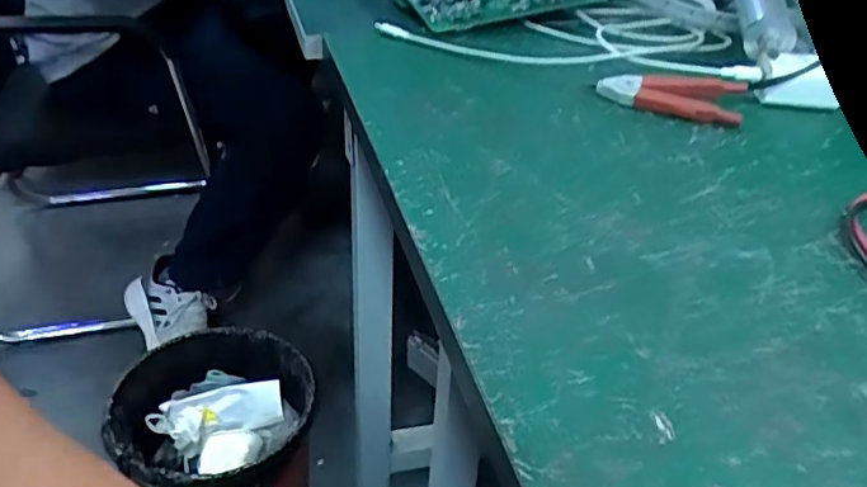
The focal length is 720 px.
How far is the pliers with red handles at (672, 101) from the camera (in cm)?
45.7
